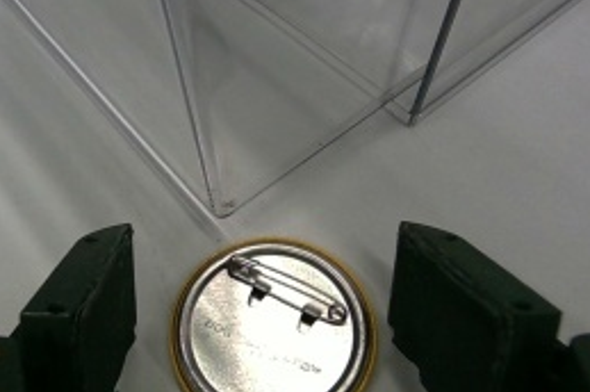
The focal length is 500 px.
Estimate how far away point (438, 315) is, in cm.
7.6
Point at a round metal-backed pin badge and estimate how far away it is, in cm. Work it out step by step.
Location: (274, 324)
Edges: (171, 339), (374, 339)
Apparent span = 374 - 171 = 203 px
Physical span ≈ 4.3 cm
Depth = focal length · physical span / apparent span = 500 · 4.3 / 203 = 10.6 cm
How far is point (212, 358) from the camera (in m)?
0.106
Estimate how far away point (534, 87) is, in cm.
13.6
